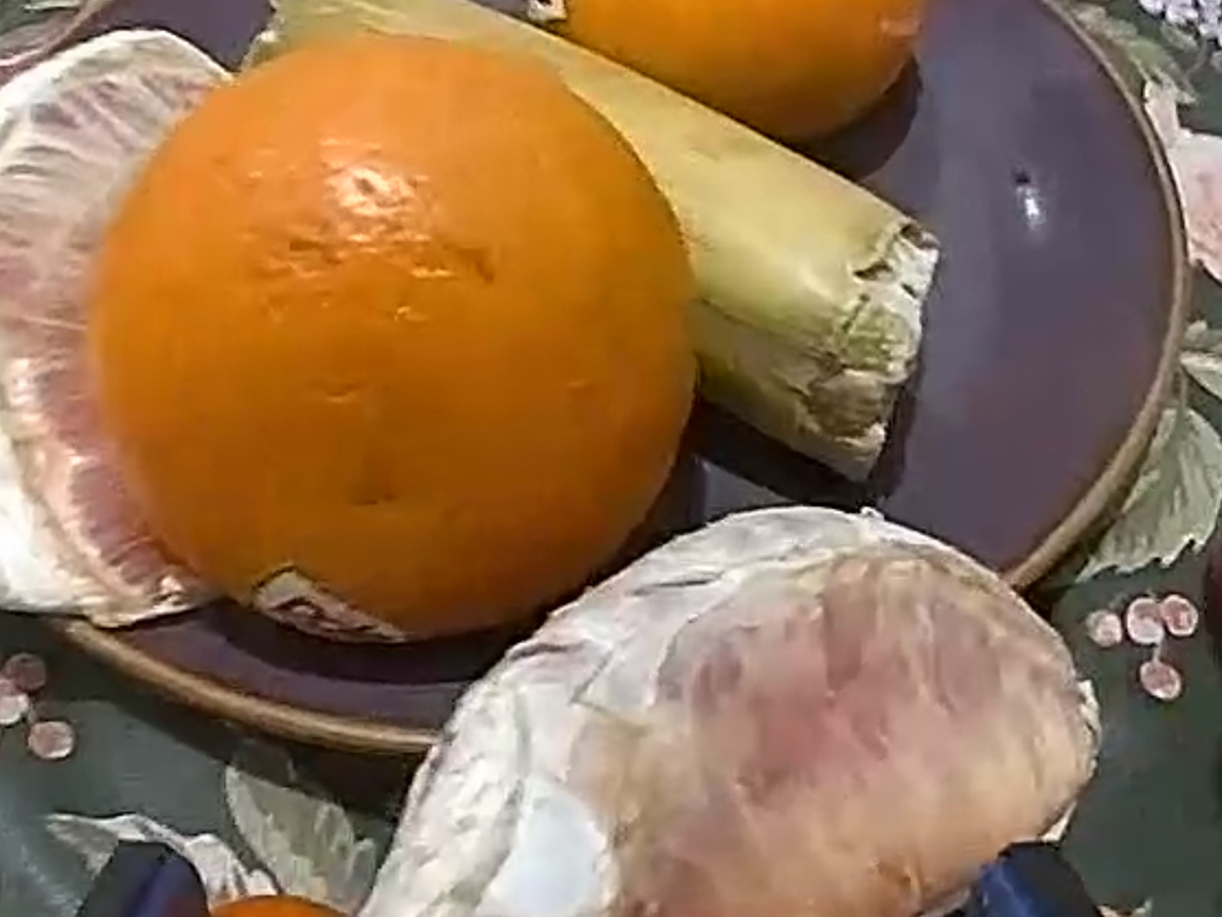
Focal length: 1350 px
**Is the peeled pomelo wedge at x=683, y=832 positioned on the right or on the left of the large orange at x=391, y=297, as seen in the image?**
right

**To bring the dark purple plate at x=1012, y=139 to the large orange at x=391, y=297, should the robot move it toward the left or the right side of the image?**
left

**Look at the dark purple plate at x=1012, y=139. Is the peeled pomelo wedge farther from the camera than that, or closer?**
closer

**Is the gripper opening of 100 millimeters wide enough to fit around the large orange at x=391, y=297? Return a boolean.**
True

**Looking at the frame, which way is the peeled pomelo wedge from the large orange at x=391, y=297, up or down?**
down

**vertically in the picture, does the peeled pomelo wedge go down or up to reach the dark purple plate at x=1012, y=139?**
up

